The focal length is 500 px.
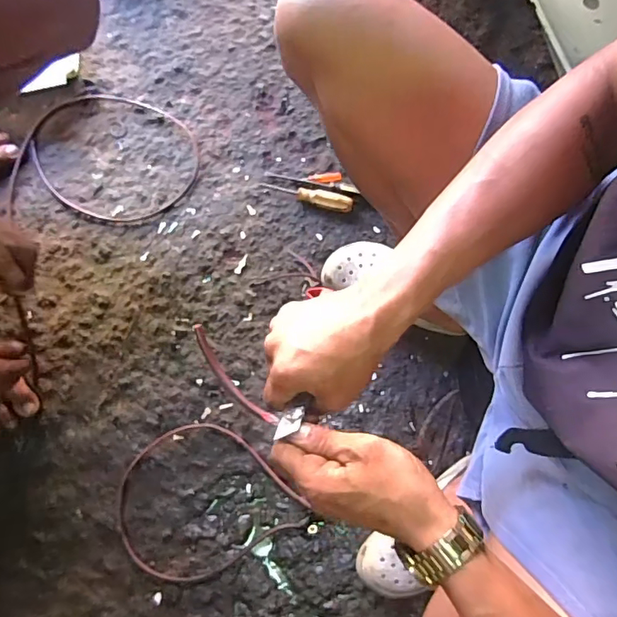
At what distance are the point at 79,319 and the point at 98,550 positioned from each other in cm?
36.1

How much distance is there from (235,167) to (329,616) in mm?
745

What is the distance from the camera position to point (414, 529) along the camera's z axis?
0.32 m

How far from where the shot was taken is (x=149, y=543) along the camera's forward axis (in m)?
0.77

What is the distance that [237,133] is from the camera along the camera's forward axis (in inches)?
36.38

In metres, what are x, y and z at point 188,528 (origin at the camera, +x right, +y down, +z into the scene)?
(-0.181, 0.339, 0.768)

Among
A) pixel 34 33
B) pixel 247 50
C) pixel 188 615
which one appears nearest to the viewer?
pixel 34 33

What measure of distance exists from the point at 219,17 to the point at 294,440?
2.945ft

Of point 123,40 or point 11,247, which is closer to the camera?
point 11,247

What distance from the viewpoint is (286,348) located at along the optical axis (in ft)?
1.24

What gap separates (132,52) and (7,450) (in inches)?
28.92

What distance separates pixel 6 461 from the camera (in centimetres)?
83.5

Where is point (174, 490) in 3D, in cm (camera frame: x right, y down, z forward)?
(-20.5, 28.4, 77.9)

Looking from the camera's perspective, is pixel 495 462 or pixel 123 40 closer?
pixel 495 462

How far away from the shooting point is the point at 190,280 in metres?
0.86

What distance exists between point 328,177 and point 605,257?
1.983ft

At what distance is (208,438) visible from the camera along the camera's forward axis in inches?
31.24

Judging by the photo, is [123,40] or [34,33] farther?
[123,40]

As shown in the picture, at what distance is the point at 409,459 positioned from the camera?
336 mm

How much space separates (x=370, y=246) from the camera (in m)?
0.81

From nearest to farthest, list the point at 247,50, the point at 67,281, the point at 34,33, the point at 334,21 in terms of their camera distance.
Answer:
1. the point at 334,21
2. the point at 34,33
3. the point at 67,281
4. the point at 247,50

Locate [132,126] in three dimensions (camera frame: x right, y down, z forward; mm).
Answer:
(-310, -322, 935)

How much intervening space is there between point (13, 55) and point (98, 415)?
1.634ft
